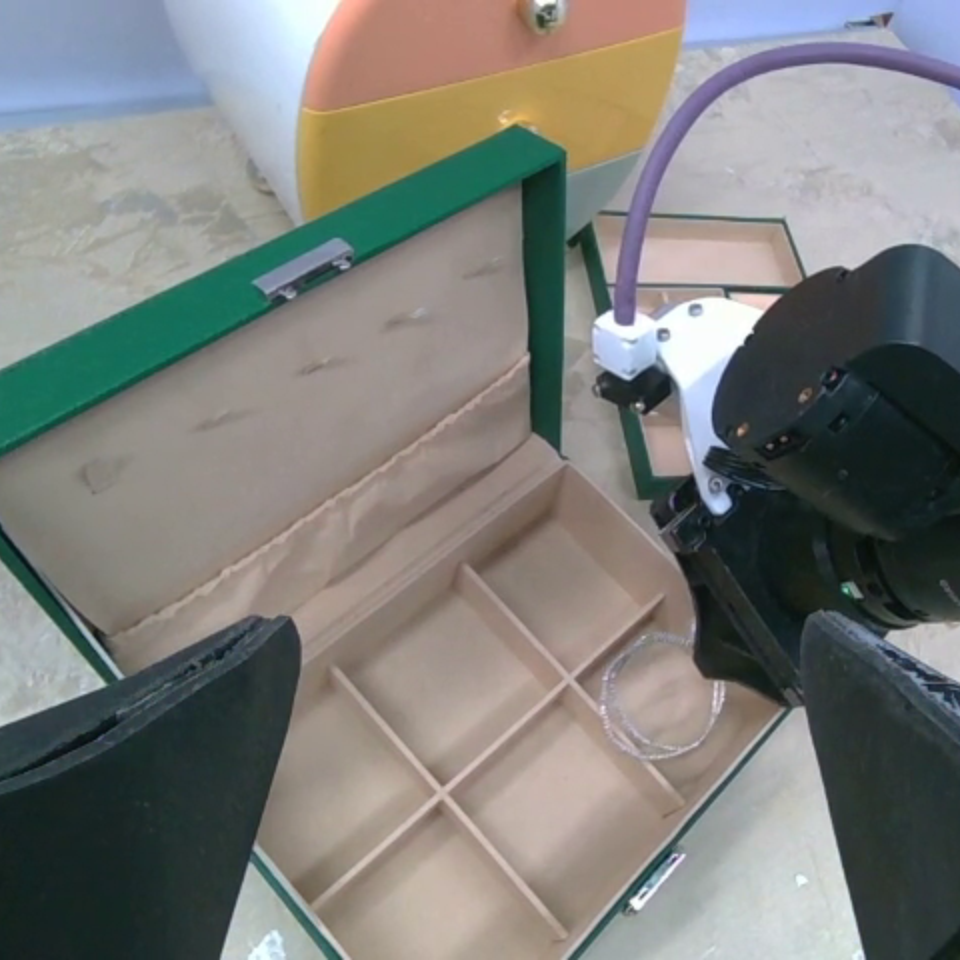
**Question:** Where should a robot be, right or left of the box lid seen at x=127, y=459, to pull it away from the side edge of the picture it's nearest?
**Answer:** right

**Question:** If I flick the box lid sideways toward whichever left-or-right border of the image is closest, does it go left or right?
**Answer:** left

